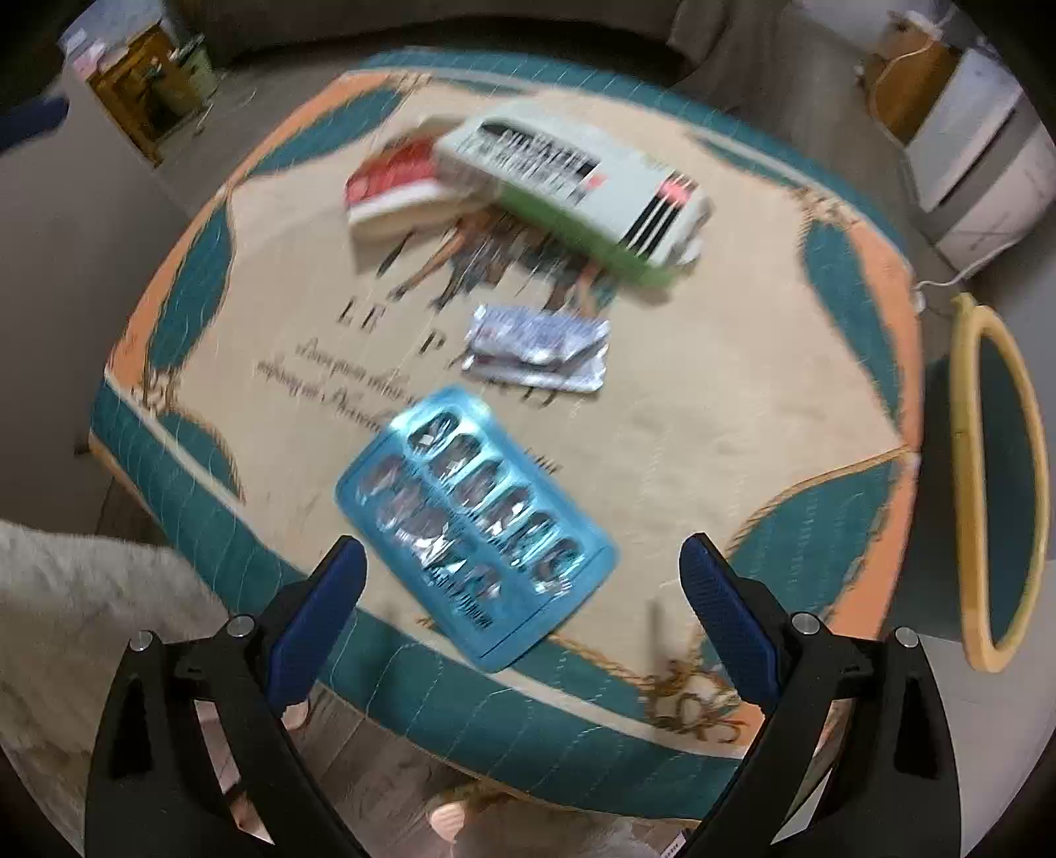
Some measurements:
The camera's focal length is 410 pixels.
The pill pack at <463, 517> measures 7 centimetres across.
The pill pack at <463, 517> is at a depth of 14 centimetres.
